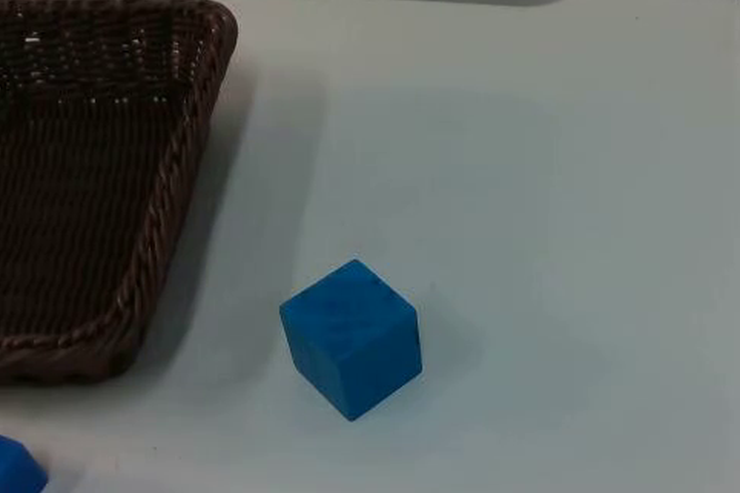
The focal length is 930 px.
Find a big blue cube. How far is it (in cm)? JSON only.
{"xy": [352, 340], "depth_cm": 43.8}
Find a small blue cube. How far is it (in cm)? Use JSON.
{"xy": [3, 475], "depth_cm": 42.7}
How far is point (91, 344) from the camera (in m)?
0.43
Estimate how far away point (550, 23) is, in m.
0.69
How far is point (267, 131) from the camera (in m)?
0.62
